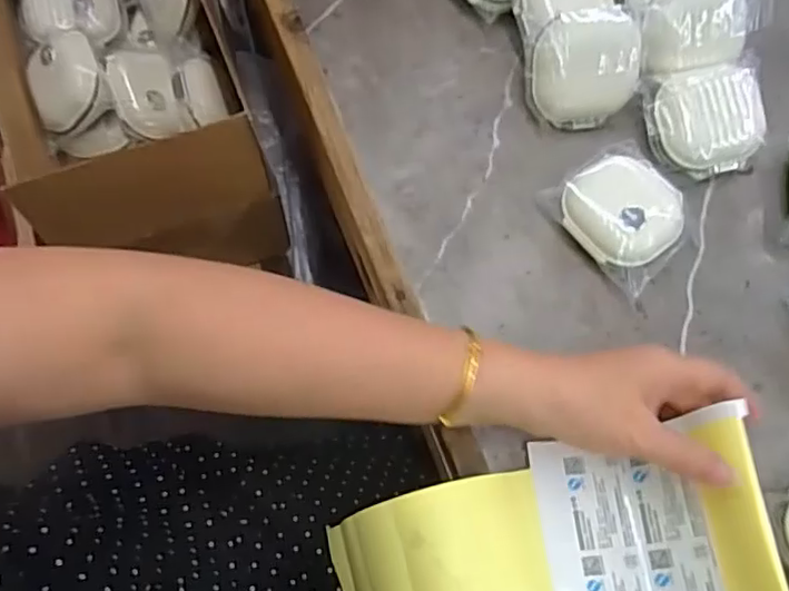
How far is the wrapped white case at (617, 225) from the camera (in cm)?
45.5
